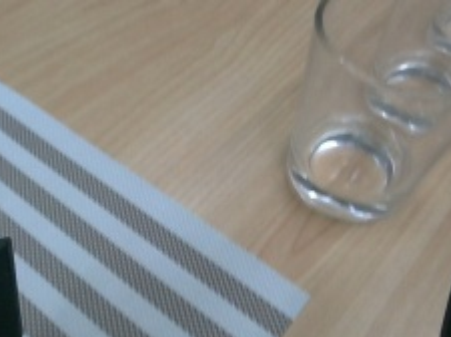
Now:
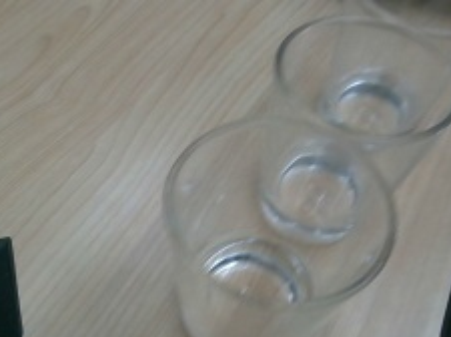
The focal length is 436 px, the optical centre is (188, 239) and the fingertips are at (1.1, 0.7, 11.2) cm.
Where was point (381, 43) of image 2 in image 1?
out of view
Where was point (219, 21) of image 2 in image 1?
out of view
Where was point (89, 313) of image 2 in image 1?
[204, 164]
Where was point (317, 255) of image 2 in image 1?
[413, 140]
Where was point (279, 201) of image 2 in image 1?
[386, 93]
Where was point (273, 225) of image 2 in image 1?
[376, 113]
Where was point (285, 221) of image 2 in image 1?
[387, 113]
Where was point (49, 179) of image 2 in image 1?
[173, 63]
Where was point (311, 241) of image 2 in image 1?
[407, 132]
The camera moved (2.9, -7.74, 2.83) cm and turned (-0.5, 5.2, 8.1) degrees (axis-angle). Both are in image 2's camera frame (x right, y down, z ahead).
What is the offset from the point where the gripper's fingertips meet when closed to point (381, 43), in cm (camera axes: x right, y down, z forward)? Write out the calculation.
Same point in image 1: out of view, so can't triangulate
Depth ≈ 23.7 cm
Right of the camera ≈ 10.6 cm
Down from the camera ≈ -10.8 cm
Offset = (right, down, depth) - fingertips = (10.6, -10.8, 23.7) - (1.1, 0.7, 11.2) = (9.5, -11.5, 12.5) cm
Would the fingertips close on that exact spot? no
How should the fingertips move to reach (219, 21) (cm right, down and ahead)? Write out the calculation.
Same point in image 1: out of view, so can't triangulate
Depth ≈ 32.0 cm
Right of the camera ≈ 2.3 cm
Down from the camera ≈ -16.2 cm
Offset = (right, down, depth) - fingertips = (2.3, -16.2, 32.0) - (1.1, 0.7, 11.2) = (1.2, -16.9, 20.8) cm
Would the fingertips close on that exact spot? no
